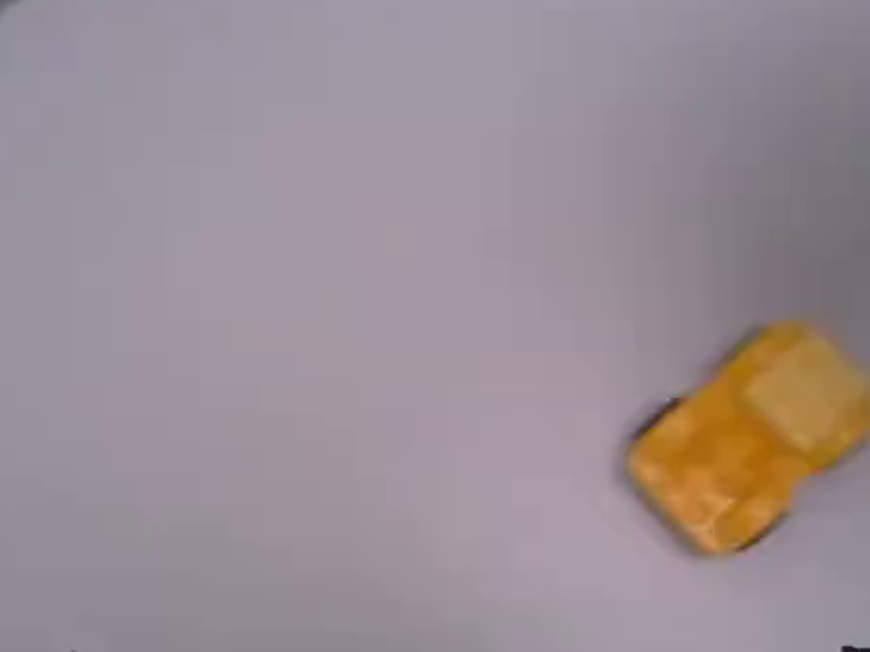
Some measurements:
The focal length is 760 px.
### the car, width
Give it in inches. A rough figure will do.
Maybe 2 inches.

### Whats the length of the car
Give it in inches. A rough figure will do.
Probably 4 inches.

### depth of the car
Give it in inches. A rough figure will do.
I'd say 11 inches.

